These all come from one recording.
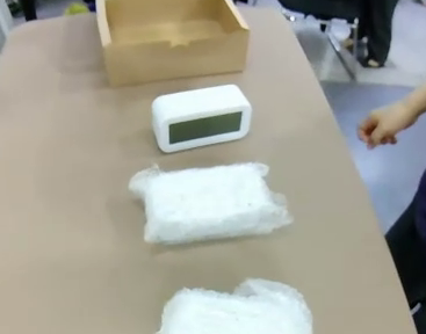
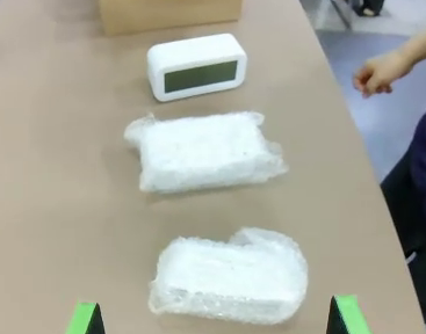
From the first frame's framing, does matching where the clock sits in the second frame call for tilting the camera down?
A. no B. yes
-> B. yes
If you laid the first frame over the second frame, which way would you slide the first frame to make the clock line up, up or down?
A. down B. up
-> B. up
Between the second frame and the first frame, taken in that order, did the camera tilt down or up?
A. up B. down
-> A. up
